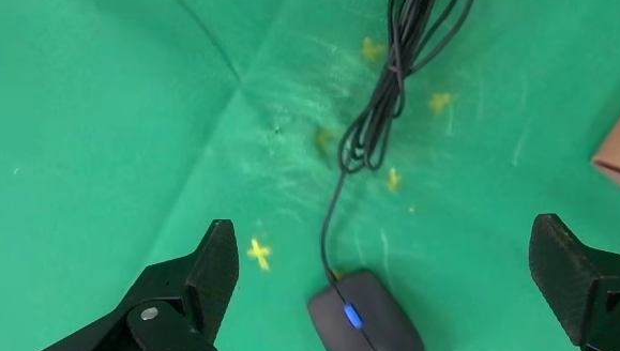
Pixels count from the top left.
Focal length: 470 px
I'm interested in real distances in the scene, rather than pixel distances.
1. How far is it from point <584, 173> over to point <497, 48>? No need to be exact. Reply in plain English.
The distance is about 119 millimeters.
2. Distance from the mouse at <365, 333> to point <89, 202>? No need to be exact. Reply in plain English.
Best guess: 194 millimeters.
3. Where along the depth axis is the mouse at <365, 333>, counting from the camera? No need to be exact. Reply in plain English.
Maybe 314 millimeters.
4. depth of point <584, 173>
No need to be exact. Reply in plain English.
Its depth is about 326 millimeters.
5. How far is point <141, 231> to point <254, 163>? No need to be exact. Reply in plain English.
They're about 81 millimeters apart.
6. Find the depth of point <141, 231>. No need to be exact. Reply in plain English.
It's roughly 297 millimeters from the lens.
